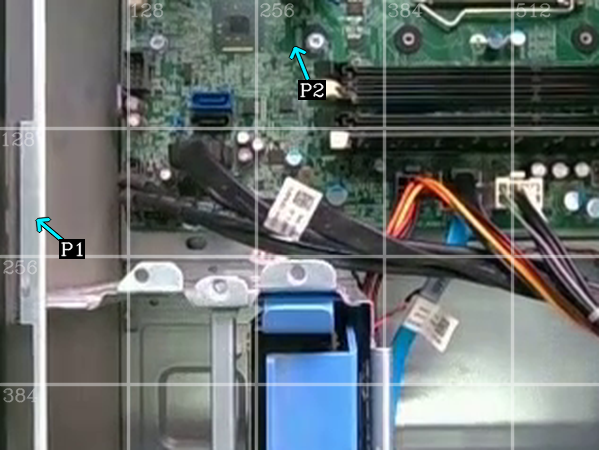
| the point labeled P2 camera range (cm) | 31.5 |
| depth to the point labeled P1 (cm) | 16.4 |
